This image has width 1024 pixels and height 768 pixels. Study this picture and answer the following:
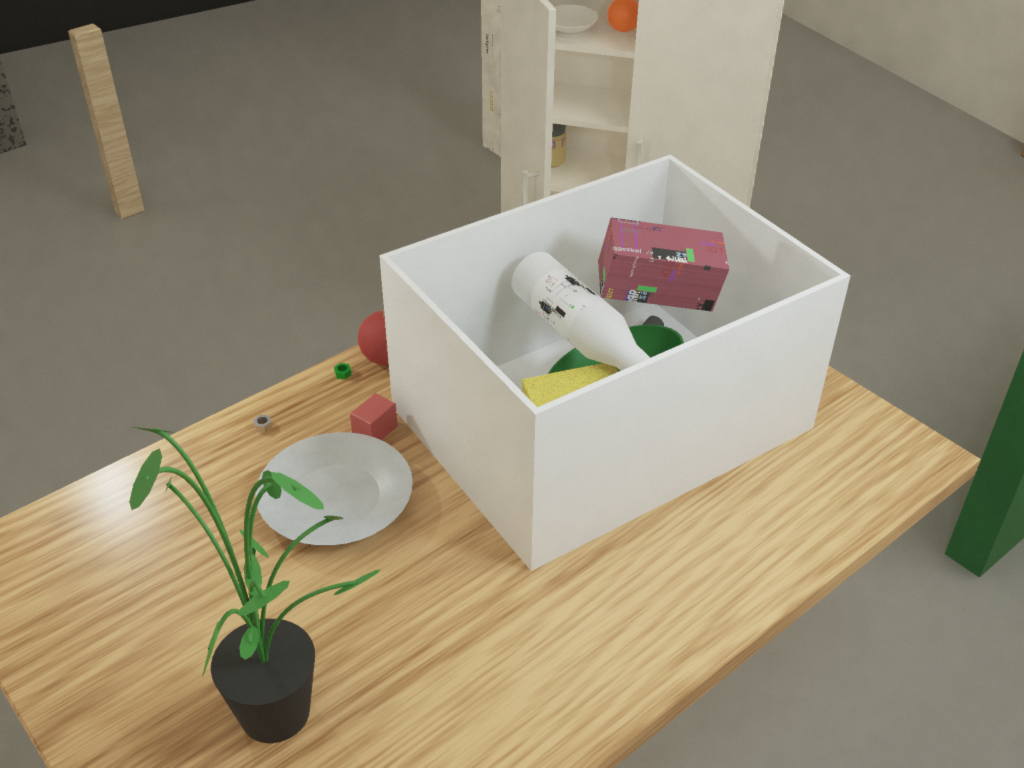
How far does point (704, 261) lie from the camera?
1.23 metres

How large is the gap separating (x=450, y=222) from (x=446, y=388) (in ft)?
6.36

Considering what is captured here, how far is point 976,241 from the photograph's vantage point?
9.944 ft

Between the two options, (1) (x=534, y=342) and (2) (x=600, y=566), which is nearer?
(2) (x=600, y=566)

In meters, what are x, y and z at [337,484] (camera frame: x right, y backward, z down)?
(-0.194, -1.267, 0.112)

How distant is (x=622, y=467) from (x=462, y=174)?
2232 mm

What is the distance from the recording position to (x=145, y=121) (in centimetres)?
350.1

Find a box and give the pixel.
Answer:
[662,264]

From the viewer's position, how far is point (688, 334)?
1.47 meters

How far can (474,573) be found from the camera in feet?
3.87

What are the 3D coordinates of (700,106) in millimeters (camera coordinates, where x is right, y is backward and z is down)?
(386, -2336, -568)

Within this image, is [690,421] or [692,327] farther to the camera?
[692,327]

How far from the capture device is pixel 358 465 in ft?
4.23

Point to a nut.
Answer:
[262,426]

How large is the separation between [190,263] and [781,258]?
2.01 meters

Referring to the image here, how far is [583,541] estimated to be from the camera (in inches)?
47.44

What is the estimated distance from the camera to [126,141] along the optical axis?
9.754ft

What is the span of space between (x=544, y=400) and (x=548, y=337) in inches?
10.43
